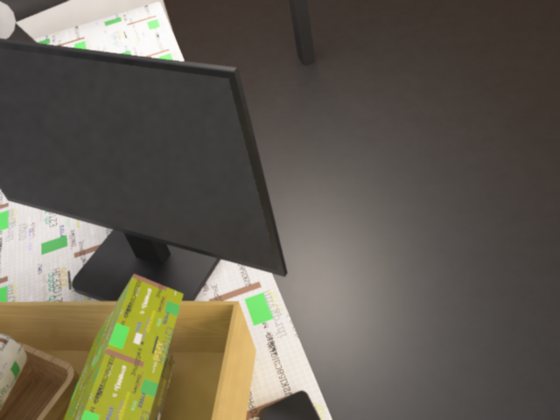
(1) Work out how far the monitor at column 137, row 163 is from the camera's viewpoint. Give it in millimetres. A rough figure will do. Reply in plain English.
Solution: About 791 millimeters from the camera.
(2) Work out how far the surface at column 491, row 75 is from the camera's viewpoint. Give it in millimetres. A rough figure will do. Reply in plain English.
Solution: About 2302 millimeters from the camera.
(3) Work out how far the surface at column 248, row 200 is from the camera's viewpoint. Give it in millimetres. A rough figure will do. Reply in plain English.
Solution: About 744 millimeters from the camera.
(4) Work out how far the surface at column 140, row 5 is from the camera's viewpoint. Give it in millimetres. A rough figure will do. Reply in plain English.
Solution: About 1698 millimeters from the camera.
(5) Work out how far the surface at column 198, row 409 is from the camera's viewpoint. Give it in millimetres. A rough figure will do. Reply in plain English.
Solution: About 809 millimeters from the camera.
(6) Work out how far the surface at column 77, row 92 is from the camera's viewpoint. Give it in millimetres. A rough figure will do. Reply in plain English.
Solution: About 738 millimeters from the camera.
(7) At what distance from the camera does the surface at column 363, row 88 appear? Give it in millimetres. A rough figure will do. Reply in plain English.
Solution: Approximately 2375 millimeters.
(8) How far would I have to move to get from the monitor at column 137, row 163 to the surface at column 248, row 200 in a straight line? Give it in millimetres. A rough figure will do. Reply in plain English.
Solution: roughly 162 millimeters
